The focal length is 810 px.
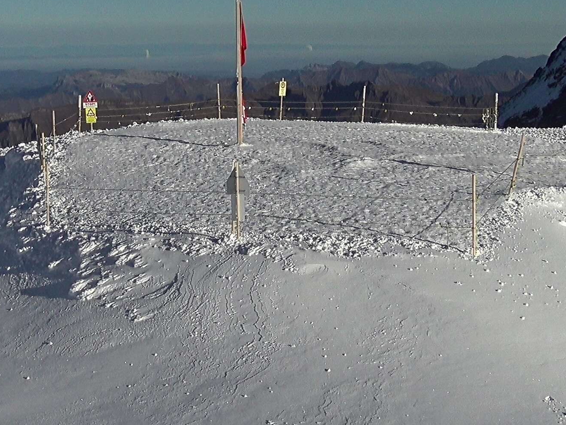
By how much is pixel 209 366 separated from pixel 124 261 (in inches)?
137

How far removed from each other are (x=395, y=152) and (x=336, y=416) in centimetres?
1421

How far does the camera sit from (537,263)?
1435 centimetres

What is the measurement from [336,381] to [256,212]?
623cm

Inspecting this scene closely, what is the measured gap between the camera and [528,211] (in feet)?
53.6

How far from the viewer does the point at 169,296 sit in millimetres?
13062

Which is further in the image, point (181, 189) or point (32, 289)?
point (181, 189)

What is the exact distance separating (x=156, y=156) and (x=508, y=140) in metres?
12.0

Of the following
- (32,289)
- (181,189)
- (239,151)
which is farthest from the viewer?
(239,151)

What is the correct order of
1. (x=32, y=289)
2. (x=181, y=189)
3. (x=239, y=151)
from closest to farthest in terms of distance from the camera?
(x=32, y=289) < (x=181, y=189) < (x=239, y=151)

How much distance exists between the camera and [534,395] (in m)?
10.8

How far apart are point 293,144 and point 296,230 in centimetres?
861

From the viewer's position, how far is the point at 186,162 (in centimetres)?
2162

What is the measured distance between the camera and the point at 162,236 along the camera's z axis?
15.0 m

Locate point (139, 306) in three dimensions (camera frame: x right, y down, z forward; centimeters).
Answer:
(-230, 148, 1290)

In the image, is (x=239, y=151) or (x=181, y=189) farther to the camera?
(x=239, y=151)

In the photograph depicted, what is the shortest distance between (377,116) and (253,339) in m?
42.7

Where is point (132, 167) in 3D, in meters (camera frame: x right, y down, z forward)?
(-3.99, -1.20, 21.12)

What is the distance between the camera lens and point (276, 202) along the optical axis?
1741 centimetres

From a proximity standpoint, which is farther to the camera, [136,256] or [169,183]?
[169,183]

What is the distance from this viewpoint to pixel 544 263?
14382 mm

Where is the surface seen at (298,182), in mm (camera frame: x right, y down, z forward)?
(340, -749, 19257)

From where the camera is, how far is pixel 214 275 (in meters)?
13.5
